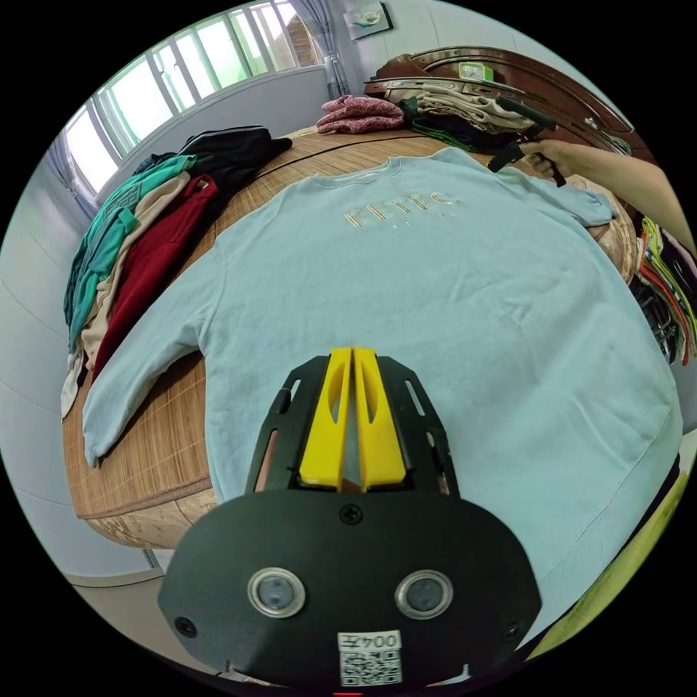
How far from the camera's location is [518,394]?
166mm

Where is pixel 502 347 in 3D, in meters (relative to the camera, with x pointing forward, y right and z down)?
(0.185, 0.163, -0.008)

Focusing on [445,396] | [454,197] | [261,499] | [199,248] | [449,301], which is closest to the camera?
[261,499]

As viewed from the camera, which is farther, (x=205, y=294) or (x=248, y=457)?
(x=205, y=294)

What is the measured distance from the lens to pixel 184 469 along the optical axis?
0.629 ft

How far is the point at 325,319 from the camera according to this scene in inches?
9.17

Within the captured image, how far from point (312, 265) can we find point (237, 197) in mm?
573

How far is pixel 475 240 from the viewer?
0.25 m

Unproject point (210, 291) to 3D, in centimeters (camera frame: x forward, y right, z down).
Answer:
(30.3, -24.6, -11.2)

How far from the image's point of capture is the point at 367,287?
0.24 metres

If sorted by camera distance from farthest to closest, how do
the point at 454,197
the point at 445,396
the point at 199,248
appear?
the point at 199,248, the point at 454,197, the point at 445,396

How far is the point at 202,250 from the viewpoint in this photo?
1.329 feet

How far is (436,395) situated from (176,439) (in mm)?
337

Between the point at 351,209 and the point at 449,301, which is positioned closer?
the point at 449,301

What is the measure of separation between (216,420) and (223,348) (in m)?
0.09

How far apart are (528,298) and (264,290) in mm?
360

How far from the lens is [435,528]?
43mm

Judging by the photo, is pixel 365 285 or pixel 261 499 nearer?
pixel 261 499

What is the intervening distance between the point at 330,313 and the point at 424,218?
0.24m

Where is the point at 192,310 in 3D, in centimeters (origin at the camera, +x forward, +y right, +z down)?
(30.1, -28.6, -8.1)

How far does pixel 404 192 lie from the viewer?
0.34 meters

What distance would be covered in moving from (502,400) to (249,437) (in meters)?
0.26

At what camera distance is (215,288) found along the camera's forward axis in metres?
0.29
